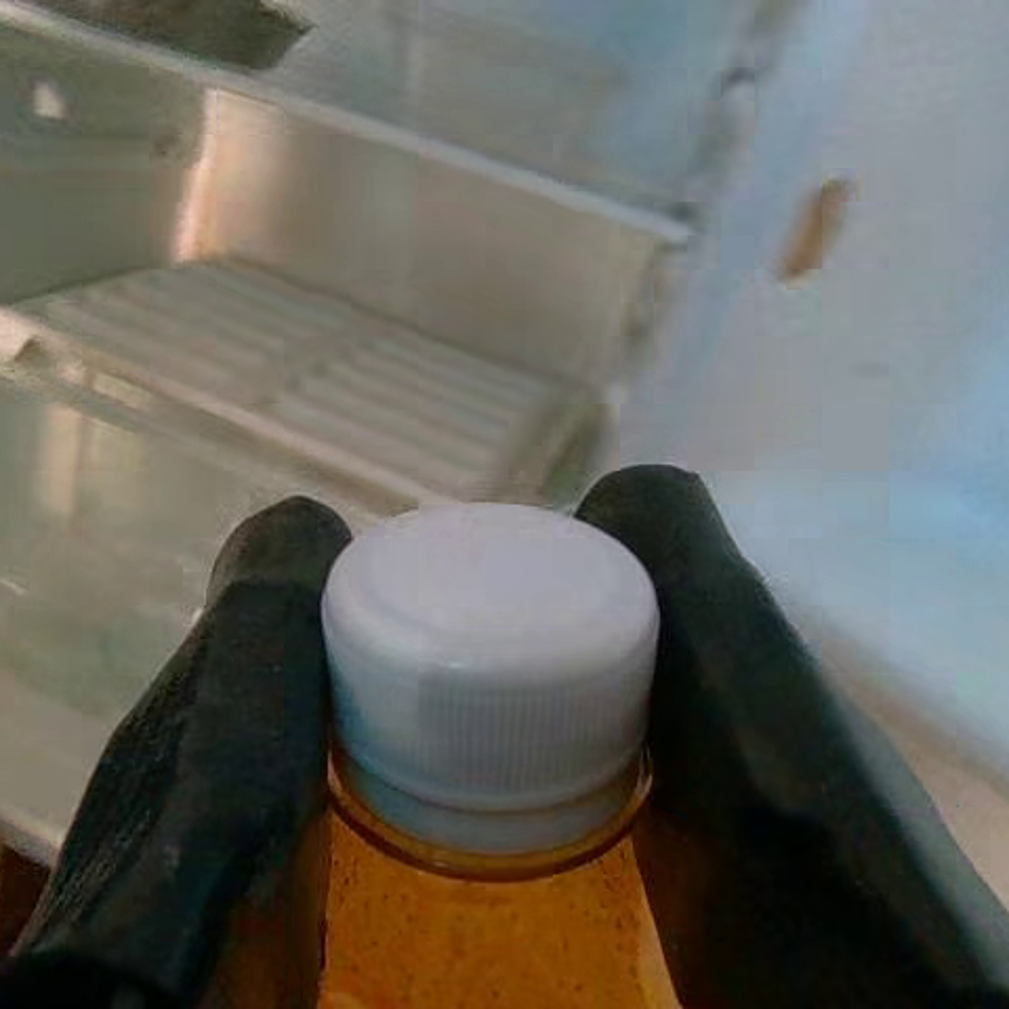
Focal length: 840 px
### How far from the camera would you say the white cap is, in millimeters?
63

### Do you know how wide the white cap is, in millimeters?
26

